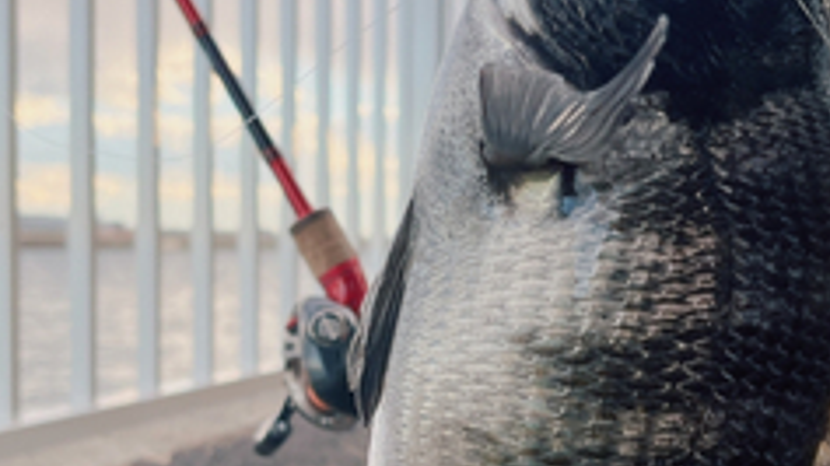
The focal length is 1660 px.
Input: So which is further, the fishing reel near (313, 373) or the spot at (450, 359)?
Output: the fishing reel near (313, 373)
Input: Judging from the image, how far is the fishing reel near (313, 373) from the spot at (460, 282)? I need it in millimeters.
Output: 188 millimeters
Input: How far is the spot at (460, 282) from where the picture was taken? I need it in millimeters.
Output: 617 millimeters
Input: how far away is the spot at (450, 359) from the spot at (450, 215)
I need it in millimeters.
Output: 55 millimeters
